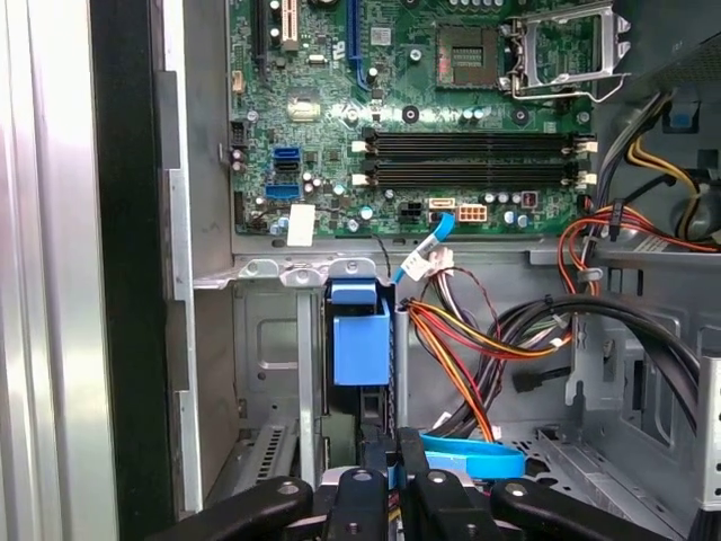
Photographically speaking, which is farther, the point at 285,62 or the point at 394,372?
the point at 285,62

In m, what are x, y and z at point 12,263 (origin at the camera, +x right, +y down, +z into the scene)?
(-0.251, -0.010, 0.318)

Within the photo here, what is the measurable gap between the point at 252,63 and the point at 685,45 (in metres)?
0.253

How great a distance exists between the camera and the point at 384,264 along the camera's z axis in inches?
12.35

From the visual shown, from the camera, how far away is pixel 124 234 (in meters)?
0.146

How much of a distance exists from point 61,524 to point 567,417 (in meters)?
0.392

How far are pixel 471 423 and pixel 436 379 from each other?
2.84 inches

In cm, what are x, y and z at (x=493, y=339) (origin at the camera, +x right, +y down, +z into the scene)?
(7.6, 3.6, 25.5)

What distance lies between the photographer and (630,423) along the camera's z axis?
0.896 ft

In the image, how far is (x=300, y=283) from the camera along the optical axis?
0.165 meters

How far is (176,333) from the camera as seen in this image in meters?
0.155

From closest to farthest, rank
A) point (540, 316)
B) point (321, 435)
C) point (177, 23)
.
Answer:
point (177, 23) → point (321, 435) → point (540, 316)

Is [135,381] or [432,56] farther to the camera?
[432,56]

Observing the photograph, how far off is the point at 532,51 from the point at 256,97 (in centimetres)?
18.7

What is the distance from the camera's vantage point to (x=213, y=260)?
26.6 centimetres

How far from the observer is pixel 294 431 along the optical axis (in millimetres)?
307

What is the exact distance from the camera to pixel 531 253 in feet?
1.042
